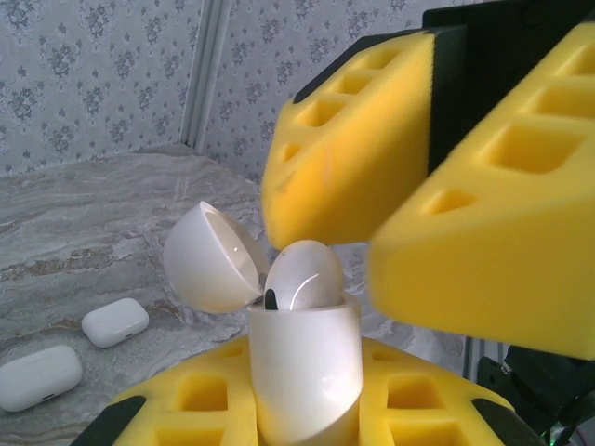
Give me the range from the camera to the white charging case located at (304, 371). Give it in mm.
60 millimetres

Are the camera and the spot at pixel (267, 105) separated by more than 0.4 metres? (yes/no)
Yes

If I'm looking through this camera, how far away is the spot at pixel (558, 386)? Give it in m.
0.358 metres

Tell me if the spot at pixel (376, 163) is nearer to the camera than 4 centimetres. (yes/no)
No

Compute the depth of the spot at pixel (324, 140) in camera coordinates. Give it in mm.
81 millimetres

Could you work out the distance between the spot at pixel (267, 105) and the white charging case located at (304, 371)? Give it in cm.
79.9 centimetres

